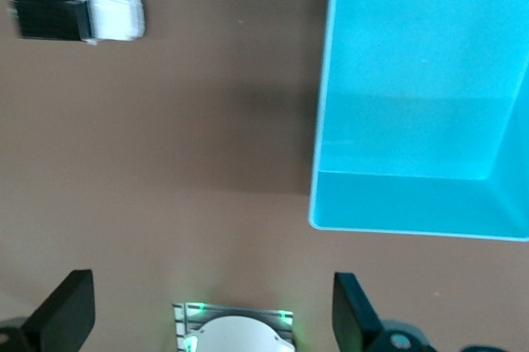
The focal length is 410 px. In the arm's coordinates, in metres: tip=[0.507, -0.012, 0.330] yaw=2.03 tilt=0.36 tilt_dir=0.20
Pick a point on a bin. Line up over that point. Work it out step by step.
Bin: pixel (326, 59)
Where the gripper would land: (258, 57)
Error right in the picture ≈ 0.065 m
Error up in the picture ≈ 0.027 m
Picture right, in the arm's axes = (cos(yaw), sin(yaw)) = (cos(2.03), sin(2.03)) = (-0.443, 0.896)
Picture up, in the arm's axes = (-sin(yaw), cos(yaw)) = (-0.896, -0.443)
Move = error right × picture right + error up × picture up = 0.065 × (-0.443, 0.896) + 0.027 × (-0.896, -0.443) = (-0.053, 0.046) m
Goal = tip + move = (0.507, -0.012) + (-0.053, 0.046) = (0.454, 0.034) m
Length of the move = √((-0.053)² + 0.046²) = 0.070 m
Lined up before the move (within 0.02 m)? 0.070 ≥ 0.02, so no
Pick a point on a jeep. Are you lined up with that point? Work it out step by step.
Jeep: pixel (79, 15)
Where the gripper would land: (258, 57)
Error right in the picture ≈ -0.163 m
Error up in the picture ≈ 0.061 m
Picture right, in the arm's axes = (cos(yaw), sin(yaw)) = (cos(2.03), sin(2.03)) = (-0.443, 0.896)
Picture up, in the arm's axes = (-sin(yaw), cos(yaw)) = (-0.896, -0.443)
Move = error right × picture right + error up × picture up = -0.163 × (-0.443, 0.896) + 0.061 × (-0.896, -0.443) = (0.018, -0.173) m
Goal = tip + move = (0.507, -0.012) + (0.018, -0.173) = (0.525, -0.185) m
Length of the move = √(0.018² + (-0.173)²) = 0.174 m
Lined up (within 0.02 m)? 0.174 ≥ 0.02, so no
